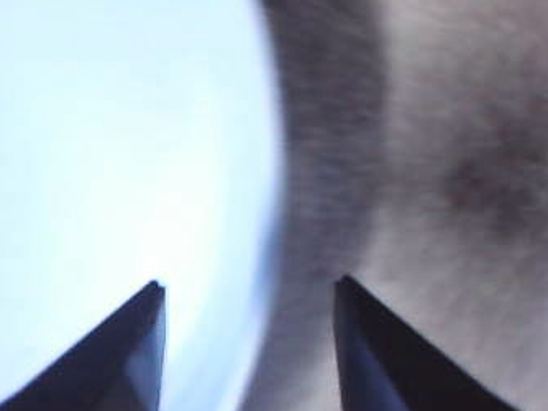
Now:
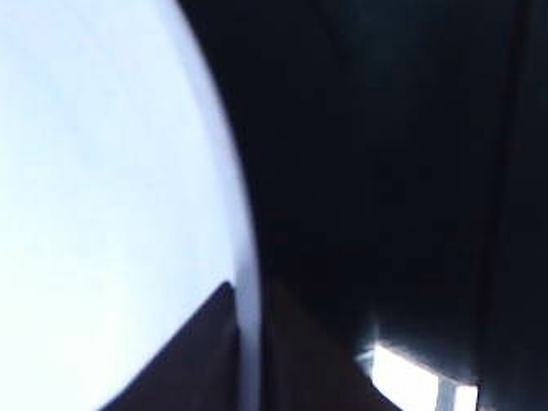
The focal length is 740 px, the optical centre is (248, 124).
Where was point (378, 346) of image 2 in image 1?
out of view
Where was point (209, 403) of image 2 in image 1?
on the gripper
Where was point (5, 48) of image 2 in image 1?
out of view
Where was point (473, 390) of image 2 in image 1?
out of view
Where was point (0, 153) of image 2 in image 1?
out of view
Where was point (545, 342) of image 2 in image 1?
out of view
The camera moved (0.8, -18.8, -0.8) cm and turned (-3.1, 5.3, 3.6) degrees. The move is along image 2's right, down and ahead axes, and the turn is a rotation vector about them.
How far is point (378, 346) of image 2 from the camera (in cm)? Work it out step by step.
Same point in image 1: out of view, so can't triangulate
Depth: about 12.7 cm
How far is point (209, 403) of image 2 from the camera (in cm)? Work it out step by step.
Same point in image 1: it moves with the camera, so can't triangulate
Depth: about 8.4 cm
